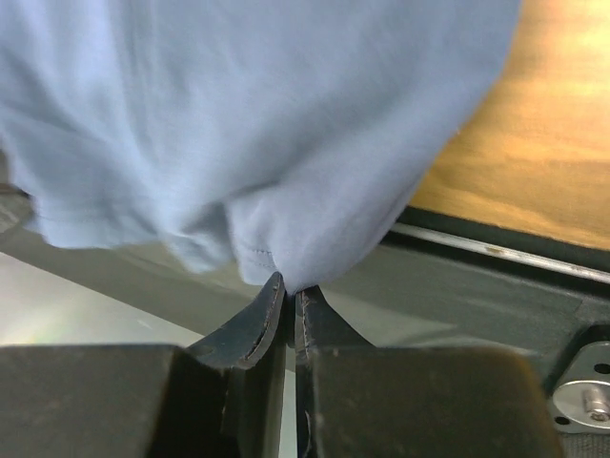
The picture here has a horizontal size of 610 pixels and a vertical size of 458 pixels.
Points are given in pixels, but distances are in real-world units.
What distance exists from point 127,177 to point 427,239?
14.7 cm

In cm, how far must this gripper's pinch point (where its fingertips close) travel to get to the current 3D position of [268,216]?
2.8

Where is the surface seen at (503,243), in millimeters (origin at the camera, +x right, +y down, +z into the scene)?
(75, 5, 143)

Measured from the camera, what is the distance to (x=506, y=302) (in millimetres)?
156

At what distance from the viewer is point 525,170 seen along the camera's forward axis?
12.4 cm

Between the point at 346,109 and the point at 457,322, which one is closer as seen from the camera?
the point at 346,109

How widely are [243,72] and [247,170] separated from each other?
36 mm

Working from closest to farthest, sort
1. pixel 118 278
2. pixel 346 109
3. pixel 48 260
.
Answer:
pixel 346 109
pixel 118 278
pixel 48 260

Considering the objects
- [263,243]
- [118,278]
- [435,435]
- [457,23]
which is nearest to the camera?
[435,435]

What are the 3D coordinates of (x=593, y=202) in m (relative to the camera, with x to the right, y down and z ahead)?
(0.093, -0.009, 0.121)

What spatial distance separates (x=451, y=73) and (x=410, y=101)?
1.4cm

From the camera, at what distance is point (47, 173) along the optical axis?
0.186 meters

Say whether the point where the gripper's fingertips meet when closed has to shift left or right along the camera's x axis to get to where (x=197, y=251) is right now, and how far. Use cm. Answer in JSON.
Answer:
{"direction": "left", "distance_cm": 5.0}

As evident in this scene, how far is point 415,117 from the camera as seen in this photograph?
121 millimetres

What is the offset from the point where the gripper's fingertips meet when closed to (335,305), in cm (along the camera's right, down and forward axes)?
(2.0, 2.0, 5.0)

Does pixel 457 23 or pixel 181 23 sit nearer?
pixel 457 23

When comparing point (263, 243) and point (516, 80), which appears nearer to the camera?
point (516, 80)

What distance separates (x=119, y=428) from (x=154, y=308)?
277 mm

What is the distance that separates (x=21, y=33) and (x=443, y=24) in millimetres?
179

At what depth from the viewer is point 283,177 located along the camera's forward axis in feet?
0.497

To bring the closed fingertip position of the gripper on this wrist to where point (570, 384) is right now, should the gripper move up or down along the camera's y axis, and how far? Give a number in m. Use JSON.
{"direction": "down", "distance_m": 0.050}

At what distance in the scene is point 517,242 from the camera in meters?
0.141

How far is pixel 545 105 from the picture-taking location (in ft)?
0.365

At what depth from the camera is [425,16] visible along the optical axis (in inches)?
4.18

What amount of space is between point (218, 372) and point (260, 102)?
0.114 meters

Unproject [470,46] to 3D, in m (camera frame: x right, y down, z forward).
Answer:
(0.047, -0.053, 0.107)

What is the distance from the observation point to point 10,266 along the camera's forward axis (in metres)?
0.368
